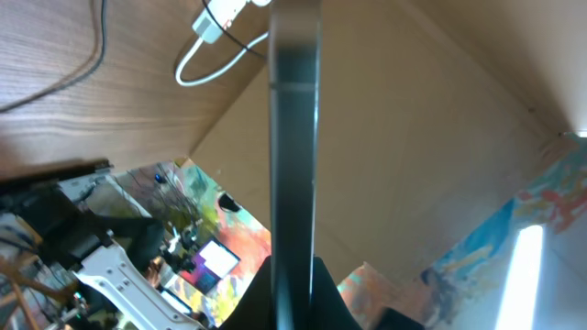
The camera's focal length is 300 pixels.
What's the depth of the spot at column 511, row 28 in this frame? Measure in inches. 23.5 inches
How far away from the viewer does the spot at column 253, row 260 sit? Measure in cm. 245.8 centimeters
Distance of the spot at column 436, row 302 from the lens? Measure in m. 2.391 meters
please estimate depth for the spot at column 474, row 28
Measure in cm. 67.9 centimeters
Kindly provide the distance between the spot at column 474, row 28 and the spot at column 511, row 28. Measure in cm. 9.3 centimeters
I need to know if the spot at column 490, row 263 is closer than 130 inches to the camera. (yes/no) yes
